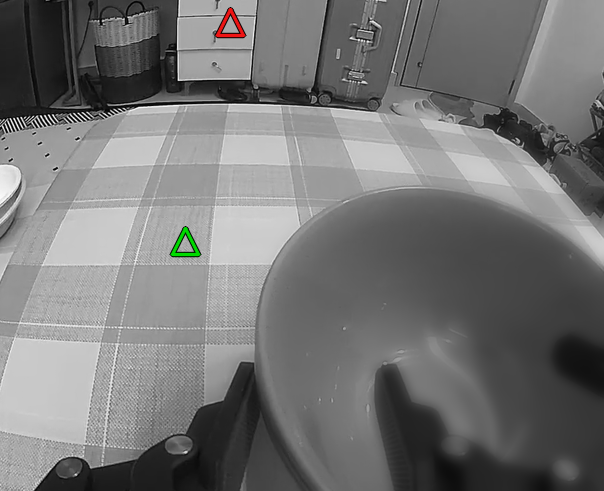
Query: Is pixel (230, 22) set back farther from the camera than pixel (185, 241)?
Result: yes
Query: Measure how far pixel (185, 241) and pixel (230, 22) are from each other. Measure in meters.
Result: 1.85 metres
